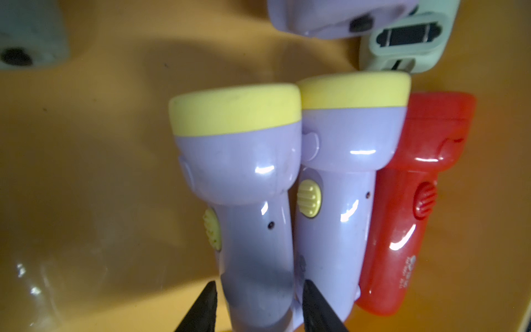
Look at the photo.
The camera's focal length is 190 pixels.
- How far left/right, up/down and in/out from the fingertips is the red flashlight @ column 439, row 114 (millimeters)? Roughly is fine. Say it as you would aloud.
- right seventy-seven millimetres / up seventy-five millimetres / forward twenty millimetres
